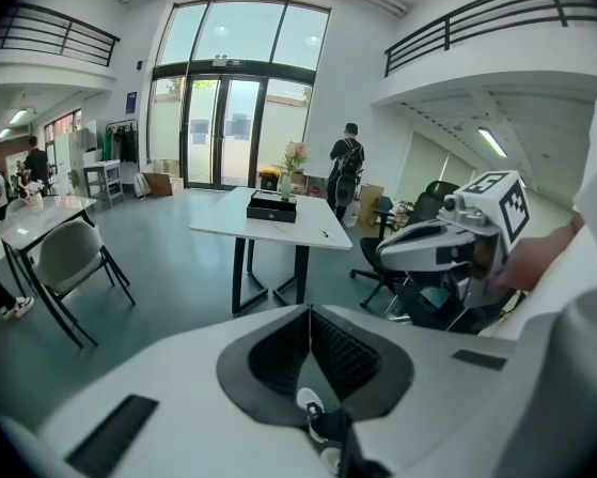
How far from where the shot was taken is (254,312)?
113.2 centimetres

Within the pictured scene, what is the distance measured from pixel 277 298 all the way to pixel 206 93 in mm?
3945

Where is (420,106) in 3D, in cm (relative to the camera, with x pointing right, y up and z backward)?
(245.8, 268.4, -213.1)

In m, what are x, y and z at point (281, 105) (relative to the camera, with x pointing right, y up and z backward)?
(-0.393, 2.699, -2.664)

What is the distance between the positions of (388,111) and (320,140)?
1.646 m

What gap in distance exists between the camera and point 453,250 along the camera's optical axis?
12.3cm

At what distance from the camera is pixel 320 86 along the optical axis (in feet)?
7.597

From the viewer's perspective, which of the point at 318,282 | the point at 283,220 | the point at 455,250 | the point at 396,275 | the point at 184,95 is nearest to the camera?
the point at 455,250

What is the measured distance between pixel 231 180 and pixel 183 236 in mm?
2046

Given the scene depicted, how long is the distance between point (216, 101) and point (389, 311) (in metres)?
4.303

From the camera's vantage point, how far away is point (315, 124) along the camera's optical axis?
8.845 feet

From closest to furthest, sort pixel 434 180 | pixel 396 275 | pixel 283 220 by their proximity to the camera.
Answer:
1. pixel 283 220
2. pixel 396 275
3. pixel 434 180

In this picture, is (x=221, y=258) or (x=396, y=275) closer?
(x=396, y=275)

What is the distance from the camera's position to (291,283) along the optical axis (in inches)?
56.62

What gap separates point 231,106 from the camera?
2567 millimetres

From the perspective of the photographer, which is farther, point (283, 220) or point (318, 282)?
point (318, 282)

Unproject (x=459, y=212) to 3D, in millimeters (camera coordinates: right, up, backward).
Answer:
(191, 28, -138)

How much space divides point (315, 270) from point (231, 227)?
1.178 meters

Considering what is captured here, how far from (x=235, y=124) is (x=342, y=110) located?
219.0 centimetres

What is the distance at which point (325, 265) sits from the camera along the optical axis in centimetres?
175.5

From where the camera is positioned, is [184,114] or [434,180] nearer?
[184,114]

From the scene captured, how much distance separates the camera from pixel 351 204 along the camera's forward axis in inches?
104.83

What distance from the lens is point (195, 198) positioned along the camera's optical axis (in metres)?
2.817
